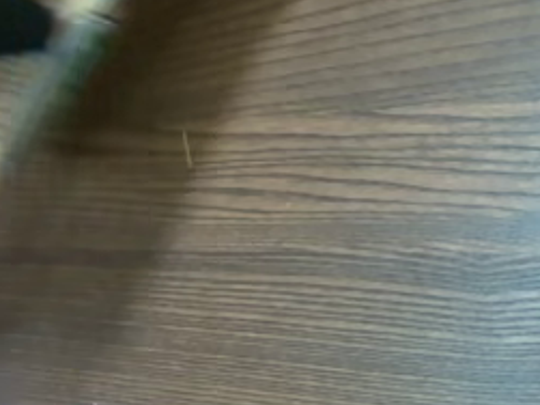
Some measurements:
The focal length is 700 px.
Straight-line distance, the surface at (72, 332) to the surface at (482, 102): 27.8 cm.
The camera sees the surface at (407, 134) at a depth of 34.8 cm.
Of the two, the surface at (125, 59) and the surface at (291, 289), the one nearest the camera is the surface at (291, 289).
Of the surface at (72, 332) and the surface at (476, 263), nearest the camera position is the surface at (476, 263).
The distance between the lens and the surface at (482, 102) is 33.0 cm.
